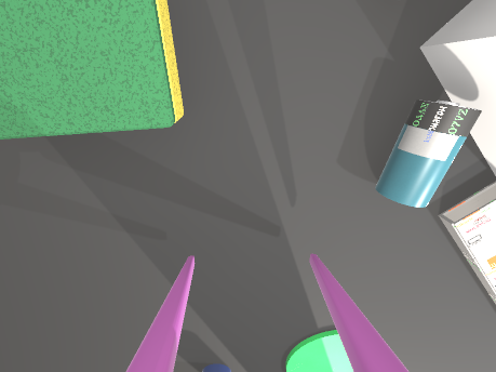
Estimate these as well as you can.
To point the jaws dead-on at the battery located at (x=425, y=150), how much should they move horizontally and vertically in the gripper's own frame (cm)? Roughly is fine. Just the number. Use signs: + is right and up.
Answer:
+8, +7
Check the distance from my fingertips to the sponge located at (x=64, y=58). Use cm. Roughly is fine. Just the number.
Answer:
14
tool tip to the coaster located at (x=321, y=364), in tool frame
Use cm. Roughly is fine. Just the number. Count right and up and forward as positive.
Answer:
+7, -14, +1
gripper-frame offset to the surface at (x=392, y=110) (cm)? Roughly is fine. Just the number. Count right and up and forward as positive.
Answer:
+7, +9, +2
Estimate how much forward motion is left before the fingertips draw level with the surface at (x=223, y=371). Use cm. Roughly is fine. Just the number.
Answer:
1
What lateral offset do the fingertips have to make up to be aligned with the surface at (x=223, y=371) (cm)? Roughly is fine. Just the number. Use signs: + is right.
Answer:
-2
